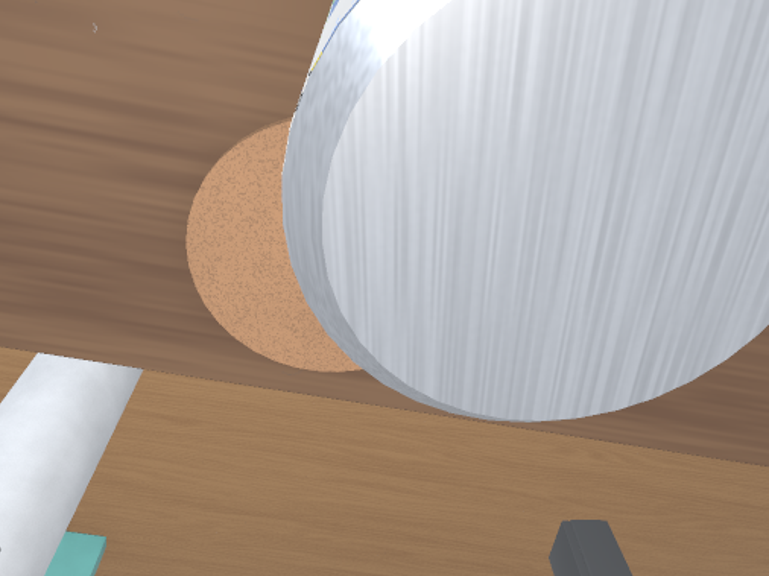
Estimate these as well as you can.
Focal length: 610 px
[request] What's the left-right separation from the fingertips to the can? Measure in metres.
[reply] right by 0.03
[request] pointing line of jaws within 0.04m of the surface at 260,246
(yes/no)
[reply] Yes
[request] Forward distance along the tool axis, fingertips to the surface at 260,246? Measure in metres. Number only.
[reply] 0.11
